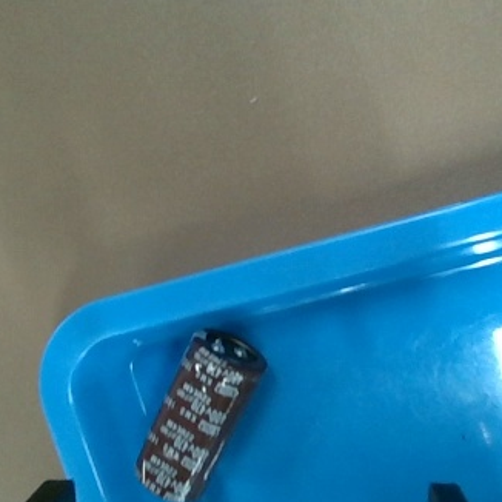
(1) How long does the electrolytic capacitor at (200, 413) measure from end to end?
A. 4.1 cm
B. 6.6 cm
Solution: B
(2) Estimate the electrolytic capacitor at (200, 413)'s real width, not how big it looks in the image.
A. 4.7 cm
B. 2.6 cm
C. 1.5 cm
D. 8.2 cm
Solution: B
